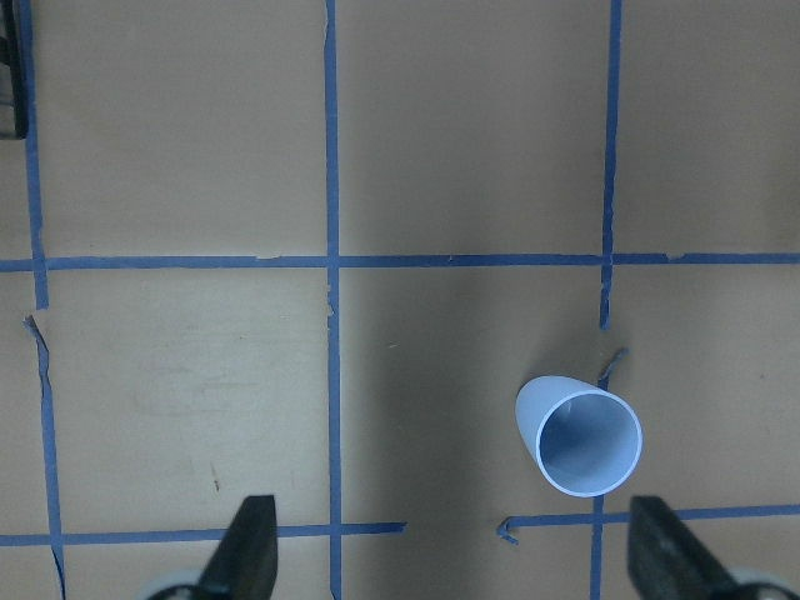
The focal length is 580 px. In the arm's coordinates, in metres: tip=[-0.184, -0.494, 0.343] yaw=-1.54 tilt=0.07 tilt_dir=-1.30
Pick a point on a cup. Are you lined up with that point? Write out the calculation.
Cup: pixel (581, 431)
Spot straight below the gripper: (389, 332)
Error right in the picture ≈ 0.164 m
Error up in the picture ≈ -0.085 m
Picture right, in the arm's axes = (cos(yaw), sin(yaw)) = (cos(-1.54), sin(-1.54)) = (0.031, -1.000)
Picture up, in the arm's axes = (-sin(yaw), cos(yaw)) = (1.000, 0.031)
Move = error right * picture right + error up * picture up = 0.164 * (0.031, -1.000) + (-0.085) * (1.000, 0.031) = (-0.080, -0.167) m
New position = tip + move = (-0.184, -0.494) + (-0.080, -0.167) = (-0.264, -0.661) m
Distance to move = sqrt((-0.080)^2 + (-0.167)^2) = 0.185 m
Lined up (within 0.02 m)? 0.185 >= 0.02, so no
